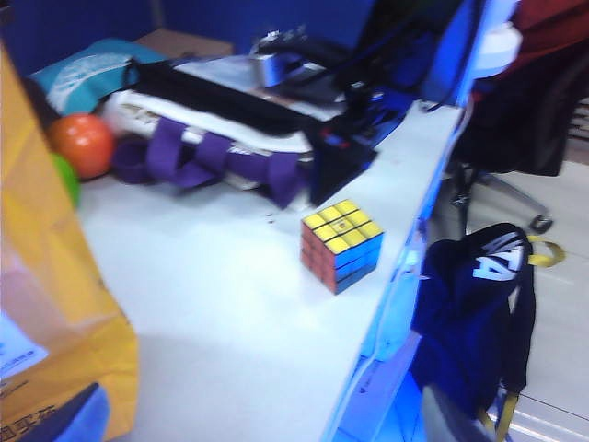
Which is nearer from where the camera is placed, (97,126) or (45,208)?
(45,208)

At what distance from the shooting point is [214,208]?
0.49 meters

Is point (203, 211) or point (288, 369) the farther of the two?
point (203, 211)

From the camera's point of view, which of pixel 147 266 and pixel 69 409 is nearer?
pixel 69 409

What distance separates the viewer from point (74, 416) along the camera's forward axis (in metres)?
0.08

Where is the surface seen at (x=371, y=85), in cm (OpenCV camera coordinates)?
(5.2, -10.2, 31.3)

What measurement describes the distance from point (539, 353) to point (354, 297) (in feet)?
3.61

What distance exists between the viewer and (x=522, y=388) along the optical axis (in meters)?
0.93

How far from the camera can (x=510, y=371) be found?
93.5cm

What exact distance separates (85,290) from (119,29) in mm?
687

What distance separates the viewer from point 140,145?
0.51 metres

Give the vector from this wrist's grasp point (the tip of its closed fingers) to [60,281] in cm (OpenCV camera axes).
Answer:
(-11.0, -0.9, 11.2)

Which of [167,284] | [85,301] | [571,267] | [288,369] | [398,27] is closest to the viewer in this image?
[85,301]

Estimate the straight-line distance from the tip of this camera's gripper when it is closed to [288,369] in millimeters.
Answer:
268

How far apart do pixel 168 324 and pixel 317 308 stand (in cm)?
13.6

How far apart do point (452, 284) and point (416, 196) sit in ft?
1.60

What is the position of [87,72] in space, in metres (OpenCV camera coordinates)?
(-0.300, -0.210, 0.588)

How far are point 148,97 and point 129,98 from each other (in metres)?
0.02

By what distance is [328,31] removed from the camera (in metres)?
0.70

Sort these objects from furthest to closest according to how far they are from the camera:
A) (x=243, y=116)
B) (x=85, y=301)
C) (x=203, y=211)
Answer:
(x=243, y=116) → (x=203, y=211) → (x=85, y=301)

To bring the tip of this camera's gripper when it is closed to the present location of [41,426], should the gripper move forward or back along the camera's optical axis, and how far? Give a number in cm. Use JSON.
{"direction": "back", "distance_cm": 1.7}

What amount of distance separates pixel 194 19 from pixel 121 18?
12.9cm

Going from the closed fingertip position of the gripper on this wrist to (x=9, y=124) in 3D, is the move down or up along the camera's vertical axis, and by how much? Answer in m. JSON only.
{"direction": "up", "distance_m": 0.081}

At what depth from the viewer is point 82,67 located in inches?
23.26

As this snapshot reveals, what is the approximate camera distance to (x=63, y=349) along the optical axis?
0.24m

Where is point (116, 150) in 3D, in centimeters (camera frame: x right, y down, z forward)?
(-22.6, -8.7, 51.0)

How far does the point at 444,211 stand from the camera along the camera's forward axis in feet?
5.11
